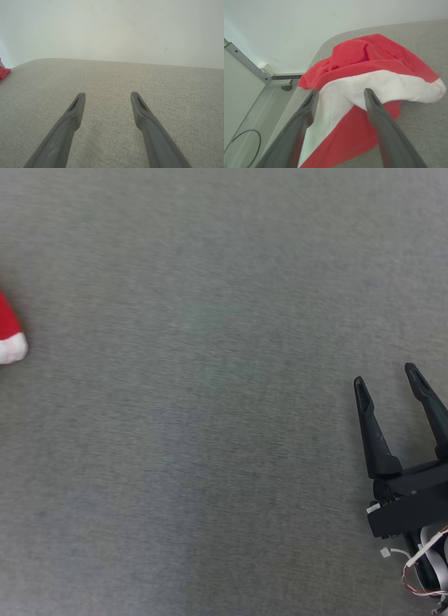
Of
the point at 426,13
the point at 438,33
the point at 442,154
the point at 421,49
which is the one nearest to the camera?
the point at 442,154

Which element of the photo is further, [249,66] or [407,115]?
[249,66]

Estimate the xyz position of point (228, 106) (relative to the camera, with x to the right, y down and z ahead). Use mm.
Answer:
(-556, 117, 571)

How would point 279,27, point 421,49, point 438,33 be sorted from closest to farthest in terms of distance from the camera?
point 421,49 < point 438,33 < point 279,27

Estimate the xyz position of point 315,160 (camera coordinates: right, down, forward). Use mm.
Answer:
(-22, 83, 117)

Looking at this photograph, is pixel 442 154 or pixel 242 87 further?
pixel 242 87

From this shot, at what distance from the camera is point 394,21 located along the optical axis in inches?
16.21

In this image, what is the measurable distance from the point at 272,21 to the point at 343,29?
33.5 centimetres

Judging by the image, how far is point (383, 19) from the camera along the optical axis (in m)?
0.42

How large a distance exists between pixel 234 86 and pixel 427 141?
81.1 cm

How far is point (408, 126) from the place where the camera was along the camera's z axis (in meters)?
0.14

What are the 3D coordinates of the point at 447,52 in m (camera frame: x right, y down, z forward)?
(0.212, -0.061, 0.199)

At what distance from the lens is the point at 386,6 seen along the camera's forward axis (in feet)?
1.27

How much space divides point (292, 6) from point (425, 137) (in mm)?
582

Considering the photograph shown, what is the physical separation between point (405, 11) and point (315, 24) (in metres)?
0.35

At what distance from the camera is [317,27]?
503mm

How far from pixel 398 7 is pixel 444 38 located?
0.730 feet

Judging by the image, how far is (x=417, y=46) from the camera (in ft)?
0.77

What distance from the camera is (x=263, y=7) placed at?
491 mm

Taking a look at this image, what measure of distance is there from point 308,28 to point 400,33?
38.9cm

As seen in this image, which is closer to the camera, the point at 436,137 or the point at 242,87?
the point at 436,137

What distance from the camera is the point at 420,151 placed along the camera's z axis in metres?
0.12

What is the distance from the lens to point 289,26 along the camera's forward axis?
1.735 feet
